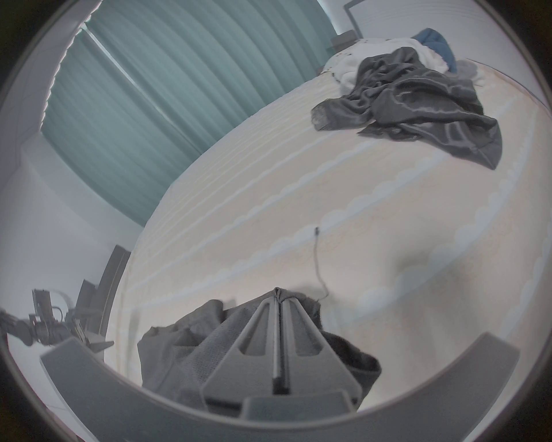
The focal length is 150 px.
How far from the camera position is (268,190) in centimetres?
22.4

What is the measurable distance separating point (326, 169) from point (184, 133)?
5.245 ft

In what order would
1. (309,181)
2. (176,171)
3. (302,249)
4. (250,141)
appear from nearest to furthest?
1. (302,249)
2. (309,181)
3. (250,141)
4. (176,171)

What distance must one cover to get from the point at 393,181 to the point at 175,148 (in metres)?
1.77

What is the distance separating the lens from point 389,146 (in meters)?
0.14

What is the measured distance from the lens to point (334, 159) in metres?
0.18

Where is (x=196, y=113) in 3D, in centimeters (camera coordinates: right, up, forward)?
(-72.7, 99.4, 108.6)

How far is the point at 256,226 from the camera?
0.19 metres

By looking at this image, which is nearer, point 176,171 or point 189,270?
point 189,270

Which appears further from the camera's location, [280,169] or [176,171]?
[176,171]

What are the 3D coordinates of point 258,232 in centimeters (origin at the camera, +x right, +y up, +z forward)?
(-2.1, -1.3, 18.3)

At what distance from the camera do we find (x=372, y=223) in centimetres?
11.2

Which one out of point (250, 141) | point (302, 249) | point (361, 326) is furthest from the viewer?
point (250, 141)

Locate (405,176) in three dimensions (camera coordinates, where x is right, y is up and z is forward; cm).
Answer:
(12.7, 4.4, 11.4)

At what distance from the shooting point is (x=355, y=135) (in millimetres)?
187

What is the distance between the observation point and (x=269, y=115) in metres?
0.59

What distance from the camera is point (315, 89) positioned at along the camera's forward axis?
0.49 metres

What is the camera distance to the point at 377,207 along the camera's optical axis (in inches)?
4.57

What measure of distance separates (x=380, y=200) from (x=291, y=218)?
92mm

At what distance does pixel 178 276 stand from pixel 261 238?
7.46 inches

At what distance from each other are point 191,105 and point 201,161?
717 mm

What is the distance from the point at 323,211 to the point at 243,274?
0.11 metres

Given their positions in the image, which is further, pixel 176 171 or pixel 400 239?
pixel 176 171
